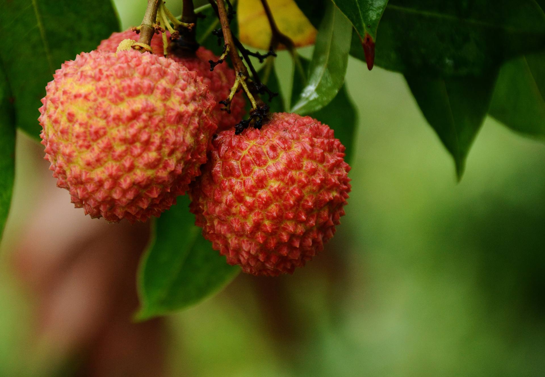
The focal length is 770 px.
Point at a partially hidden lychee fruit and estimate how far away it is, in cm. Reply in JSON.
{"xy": [125, 132], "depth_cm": 13.2}
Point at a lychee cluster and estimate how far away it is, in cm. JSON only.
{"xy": [176, 152], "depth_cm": 13.5}
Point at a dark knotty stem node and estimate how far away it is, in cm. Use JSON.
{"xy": [254, 117], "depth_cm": 15.0}
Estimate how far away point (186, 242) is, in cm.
20.6
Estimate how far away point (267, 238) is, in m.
0.14
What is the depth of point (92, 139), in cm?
13.2
